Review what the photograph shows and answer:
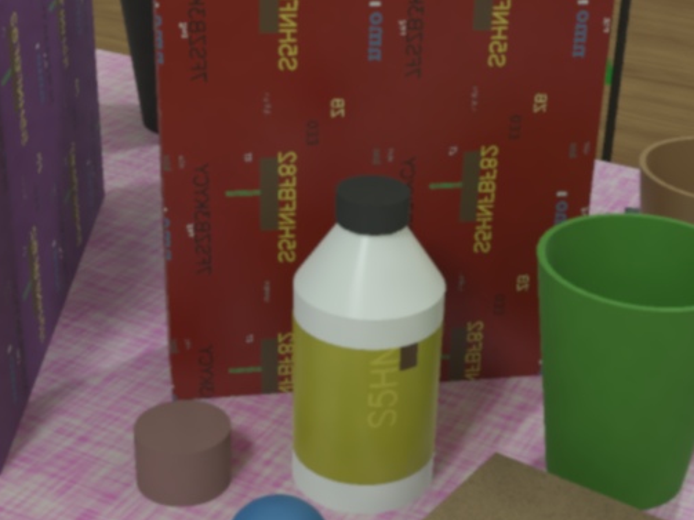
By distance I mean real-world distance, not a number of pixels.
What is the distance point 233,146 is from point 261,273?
0.065 meters

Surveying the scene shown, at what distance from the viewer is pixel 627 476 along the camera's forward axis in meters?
0.579

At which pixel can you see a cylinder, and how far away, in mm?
(182, 453), 577 mm

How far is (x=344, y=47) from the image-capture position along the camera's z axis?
59.3 cm

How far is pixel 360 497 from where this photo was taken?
1.913 ft

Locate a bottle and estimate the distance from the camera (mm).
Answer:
[366, 355], 551 mm

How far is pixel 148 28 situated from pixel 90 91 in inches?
4.77

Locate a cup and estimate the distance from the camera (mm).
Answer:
(632, 356), 544 mm

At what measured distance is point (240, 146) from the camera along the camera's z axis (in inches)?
23.89

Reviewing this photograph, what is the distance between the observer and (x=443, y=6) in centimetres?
59.1

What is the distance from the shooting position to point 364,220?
542 millimetres

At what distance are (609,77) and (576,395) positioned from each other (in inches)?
73.03

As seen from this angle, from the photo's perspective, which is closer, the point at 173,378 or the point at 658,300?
the point at 658,300

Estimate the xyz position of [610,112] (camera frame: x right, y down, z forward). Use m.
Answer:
(0.457, -0.256, 2.362)

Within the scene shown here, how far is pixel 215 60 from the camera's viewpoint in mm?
587

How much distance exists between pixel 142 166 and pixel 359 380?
1.293ft

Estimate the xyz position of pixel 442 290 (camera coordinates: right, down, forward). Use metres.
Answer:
(0.039, 0.013, 0.564)

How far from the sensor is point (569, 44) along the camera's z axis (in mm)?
608
